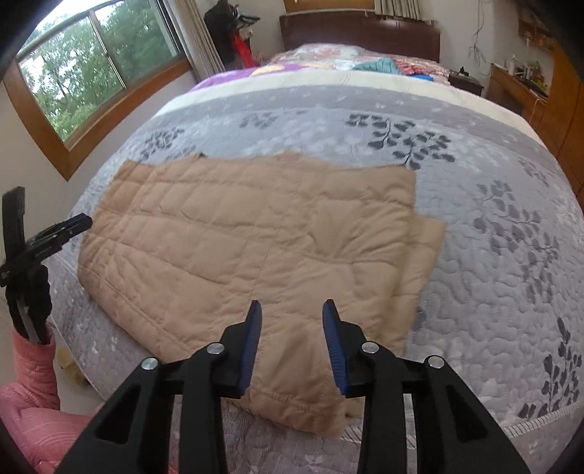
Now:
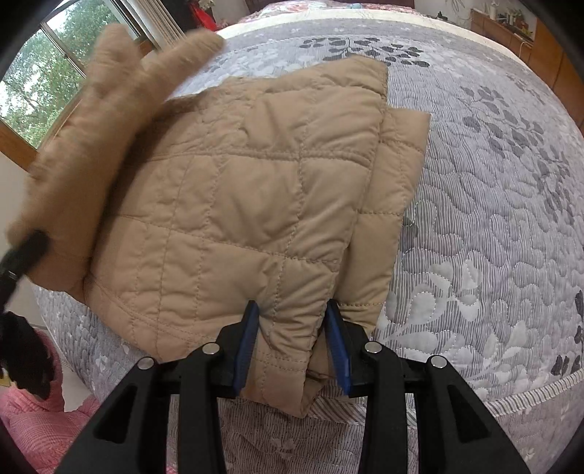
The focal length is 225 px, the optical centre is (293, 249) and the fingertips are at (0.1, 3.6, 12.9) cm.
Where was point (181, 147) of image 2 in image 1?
[255, 231]
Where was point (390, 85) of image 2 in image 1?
[421, 186]
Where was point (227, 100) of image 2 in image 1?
[290, 188]
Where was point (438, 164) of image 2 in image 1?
[447, 264]
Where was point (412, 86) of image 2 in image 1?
[438, 186]
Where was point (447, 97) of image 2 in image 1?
[465, 198]
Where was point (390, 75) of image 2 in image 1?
[422, 172]
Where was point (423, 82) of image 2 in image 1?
[447, 180]
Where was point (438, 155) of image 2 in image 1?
[449, 256]
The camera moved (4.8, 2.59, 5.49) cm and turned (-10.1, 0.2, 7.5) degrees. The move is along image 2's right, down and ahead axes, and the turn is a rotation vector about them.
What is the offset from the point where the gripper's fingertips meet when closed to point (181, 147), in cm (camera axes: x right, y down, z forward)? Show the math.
Same point in image 1: (255, 231)
Lens distortion: too large to triangulate
Estimated depth: about 13.7 cm
Right of the camera: about -8.2 cm
Down from the camera: about -7.5 cm
Offset = (right, down, depth) - fingertips = (-8.2, -7.5, 13.7) - (0.1, 3.6, 12.9) = (-8.3, -11.1, 0.8) cm
Between the fingers? no
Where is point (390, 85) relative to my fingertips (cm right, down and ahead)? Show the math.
Same point in image 1: (421, 186)
Lens distortion: too large to triangulate
Estimated depth: about 17.2 cm
Right of the camera: about 10.1 cm
Down from the camera: about -17.1 cm
Offset = (right, down, depth) - fingertips = (10.1, -17.1, 17.2) - (0.1, 3.6, 12.9) = (10.0, -20.7, 4.3) cm
Between the fingers? no
